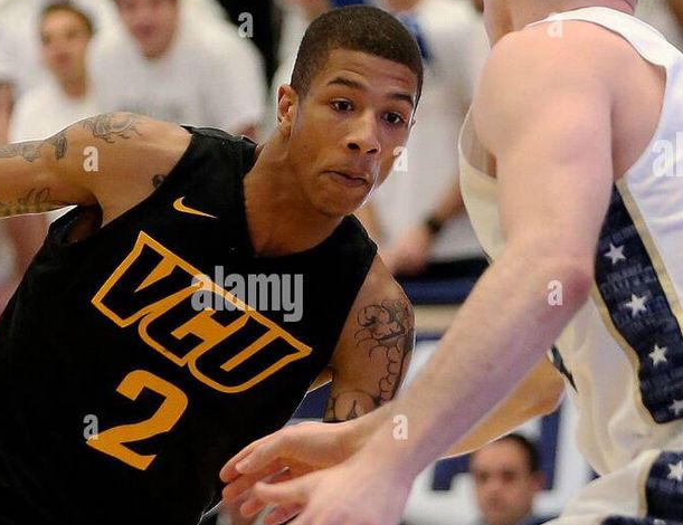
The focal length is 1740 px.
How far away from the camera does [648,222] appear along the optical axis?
284 centimetres

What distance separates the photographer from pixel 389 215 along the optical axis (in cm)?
702

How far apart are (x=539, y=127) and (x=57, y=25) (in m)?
5.07

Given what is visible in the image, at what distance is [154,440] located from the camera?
12.5 ft

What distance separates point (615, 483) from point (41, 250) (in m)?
1.64

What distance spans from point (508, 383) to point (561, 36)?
0.62 meters

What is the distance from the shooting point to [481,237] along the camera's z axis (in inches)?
125

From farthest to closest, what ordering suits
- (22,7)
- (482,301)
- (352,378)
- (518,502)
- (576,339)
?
(22,7), (518,502), (352,378), (576,339), (482,301)

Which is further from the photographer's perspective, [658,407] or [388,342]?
[388,342]

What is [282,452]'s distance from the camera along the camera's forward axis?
10.1 feet

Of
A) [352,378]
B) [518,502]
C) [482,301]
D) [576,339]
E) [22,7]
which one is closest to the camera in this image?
[482,301]

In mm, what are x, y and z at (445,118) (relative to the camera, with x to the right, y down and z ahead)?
(411, -568, 6952)

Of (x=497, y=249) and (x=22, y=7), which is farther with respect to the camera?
(x=22, y=7)

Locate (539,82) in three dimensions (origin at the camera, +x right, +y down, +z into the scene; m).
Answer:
(0.30, -0.28, 2.71)

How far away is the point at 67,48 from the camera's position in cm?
739

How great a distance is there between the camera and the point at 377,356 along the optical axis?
3846mm

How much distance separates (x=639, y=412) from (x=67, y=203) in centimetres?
154

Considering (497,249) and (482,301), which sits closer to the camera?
(482,301)

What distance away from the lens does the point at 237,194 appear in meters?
3.87

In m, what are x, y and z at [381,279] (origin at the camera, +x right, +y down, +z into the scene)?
(0.09, 0.04, 3.91)

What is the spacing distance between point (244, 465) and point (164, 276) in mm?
839

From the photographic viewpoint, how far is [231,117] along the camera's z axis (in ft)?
23.7

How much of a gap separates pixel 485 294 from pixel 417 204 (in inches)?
175
